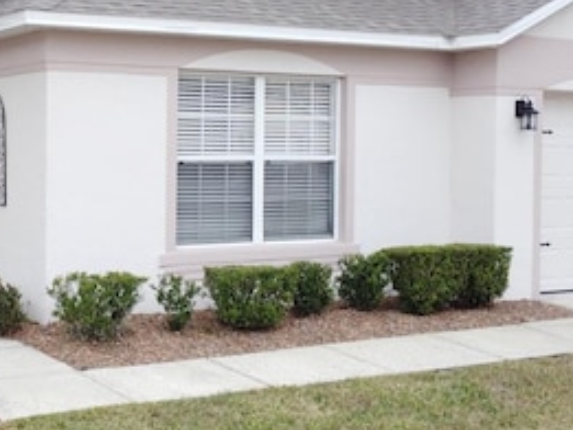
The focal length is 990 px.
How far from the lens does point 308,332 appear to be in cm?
972

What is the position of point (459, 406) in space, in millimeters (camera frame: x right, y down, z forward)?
(1214, 1368, 7440)

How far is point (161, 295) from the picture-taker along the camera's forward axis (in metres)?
9.35

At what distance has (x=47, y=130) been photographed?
30.1 ft

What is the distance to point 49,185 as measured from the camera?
9.22 metres

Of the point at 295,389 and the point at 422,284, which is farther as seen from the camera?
the point at 422,284

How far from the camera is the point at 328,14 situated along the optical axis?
36.4 ft

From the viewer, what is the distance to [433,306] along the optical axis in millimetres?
10762

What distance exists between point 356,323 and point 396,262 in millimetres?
864

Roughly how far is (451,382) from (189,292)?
258cm

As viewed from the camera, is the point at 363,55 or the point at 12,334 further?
the point at 363,55

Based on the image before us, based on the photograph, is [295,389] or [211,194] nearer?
[295,389]

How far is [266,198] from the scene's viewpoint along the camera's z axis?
1076 cm

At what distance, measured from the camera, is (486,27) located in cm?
1144

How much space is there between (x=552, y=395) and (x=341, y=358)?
69.5 inches

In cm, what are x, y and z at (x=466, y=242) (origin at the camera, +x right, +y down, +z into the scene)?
(202, 30, 1177)

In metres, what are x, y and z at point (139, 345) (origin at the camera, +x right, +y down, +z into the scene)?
(-1.32, 1.18, 8.83)

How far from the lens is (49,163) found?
921cm

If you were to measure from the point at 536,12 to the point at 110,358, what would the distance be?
6.19 meters

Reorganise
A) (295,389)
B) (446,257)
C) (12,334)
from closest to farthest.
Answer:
(295,389), (12,334), (446,257)

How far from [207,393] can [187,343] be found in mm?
1639

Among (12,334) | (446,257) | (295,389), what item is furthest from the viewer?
(446,257)

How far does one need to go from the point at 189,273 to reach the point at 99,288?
4.98 ft
